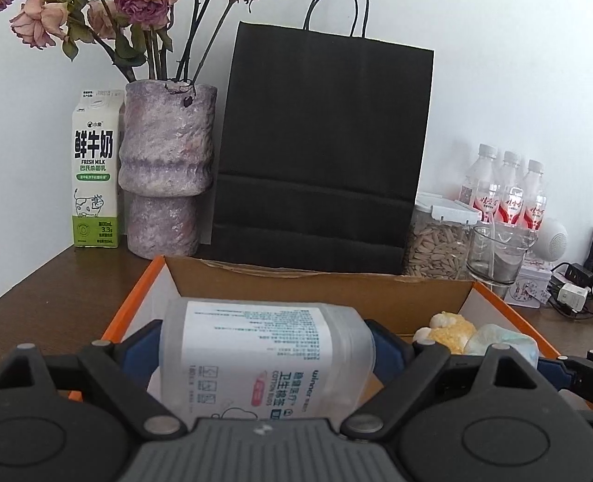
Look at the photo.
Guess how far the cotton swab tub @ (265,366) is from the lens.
~10.8 cm
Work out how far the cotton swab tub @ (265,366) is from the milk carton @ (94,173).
~43.6 cm
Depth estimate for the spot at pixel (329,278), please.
~32.1 cm
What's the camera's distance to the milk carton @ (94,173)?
~42.0 cm
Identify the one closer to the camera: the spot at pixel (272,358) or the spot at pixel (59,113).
the spot at pixel (272,358)
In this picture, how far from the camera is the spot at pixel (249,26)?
~37.2 cm
